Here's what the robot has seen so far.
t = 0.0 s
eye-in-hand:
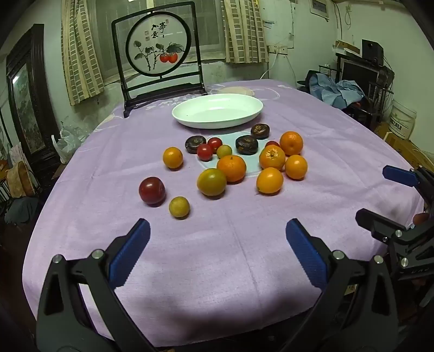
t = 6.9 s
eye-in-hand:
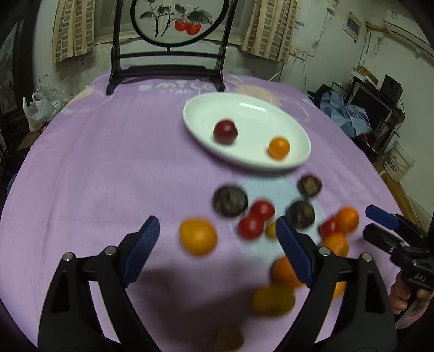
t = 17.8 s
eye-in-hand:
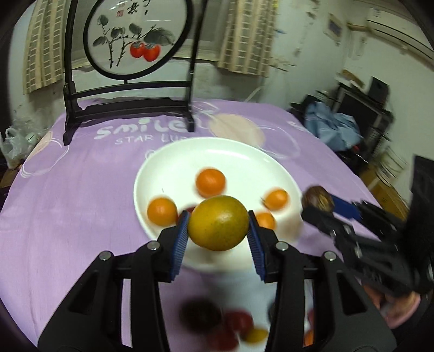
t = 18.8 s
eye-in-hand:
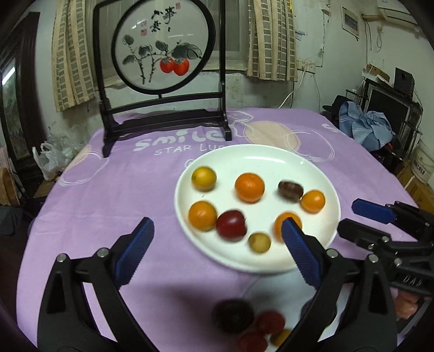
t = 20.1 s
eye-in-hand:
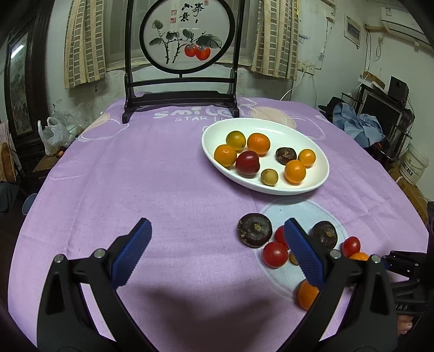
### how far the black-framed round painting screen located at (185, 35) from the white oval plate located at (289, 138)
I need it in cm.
40.8cm

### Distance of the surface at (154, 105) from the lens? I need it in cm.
49.7cm

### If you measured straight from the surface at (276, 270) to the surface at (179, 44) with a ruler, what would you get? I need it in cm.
55.7cm

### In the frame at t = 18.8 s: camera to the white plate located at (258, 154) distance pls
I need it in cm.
32.7cm

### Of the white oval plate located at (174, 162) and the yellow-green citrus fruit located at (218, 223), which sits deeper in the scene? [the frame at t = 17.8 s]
the white oval plate

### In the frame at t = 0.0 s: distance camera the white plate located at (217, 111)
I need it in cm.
47.1cm

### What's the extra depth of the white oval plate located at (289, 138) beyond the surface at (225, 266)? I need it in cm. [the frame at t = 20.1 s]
21.5cm

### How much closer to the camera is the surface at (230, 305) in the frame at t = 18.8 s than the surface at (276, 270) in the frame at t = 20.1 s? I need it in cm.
3.0cm

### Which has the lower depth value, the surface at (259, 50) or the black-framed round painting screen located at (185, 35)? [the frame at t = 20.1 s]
the black-framed round painting screen located at (185, 35)

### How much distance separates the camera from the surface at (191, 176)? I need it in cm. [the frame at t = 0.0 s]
26.7cm

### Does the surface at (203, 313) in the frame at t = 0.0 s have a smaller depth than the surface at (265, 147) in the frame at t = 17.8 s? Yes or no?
yes

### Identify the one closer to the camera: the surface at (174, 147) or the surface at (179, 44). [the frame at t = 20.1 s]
the surface at (174, 147)

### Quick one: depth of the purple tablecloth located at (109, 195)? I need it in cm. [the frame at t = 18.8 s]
25.6cm

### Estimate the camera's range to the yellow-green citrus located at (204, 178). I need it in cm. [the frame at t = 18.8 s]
24.9cm

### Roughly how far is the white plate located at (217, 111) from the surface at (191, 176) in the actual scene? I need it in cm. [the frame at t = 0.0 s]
27.9cm

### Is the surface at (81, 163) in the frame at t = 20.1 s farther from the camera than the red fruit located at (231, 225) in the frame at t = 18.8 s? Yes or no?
yes

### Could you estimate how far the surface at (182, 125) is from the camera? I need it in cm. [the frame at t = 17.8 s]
41.2cm

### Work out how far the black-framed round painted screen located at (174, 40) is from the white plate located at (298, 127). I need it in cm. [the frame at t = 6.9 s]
41.4cm

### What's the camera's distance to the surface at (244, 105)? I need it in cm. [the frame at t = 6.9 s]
38.0cm

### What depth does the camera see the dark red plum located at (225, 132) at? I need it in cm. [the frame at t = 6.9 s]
24.5cm

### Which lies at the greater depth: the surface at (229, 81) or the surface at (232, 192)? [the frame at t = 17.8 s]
the surface at (229, 81)

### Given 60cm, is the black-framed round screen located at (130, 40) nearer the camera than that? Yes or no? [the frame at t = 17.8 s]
yes

